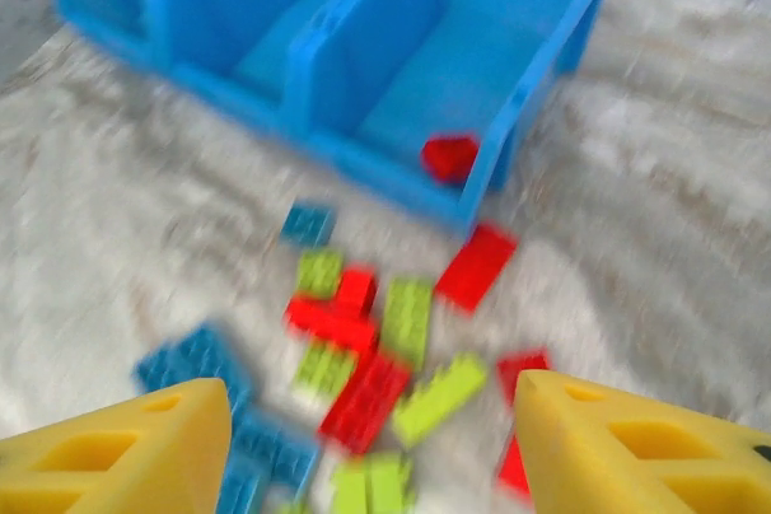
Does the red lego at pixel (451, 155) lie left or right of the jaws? right
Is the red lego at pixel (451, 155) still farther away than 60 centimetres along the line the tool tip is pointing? no
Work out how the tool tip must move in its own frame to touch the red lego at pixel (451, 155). right: 6.6 centimetres / down: 5.5 centimetres / forward: 29.7 centimetres
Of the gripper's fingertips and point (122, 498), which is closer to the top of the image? the gripper's fingertips
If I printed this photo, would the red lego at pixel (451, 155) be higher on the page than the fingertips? yes
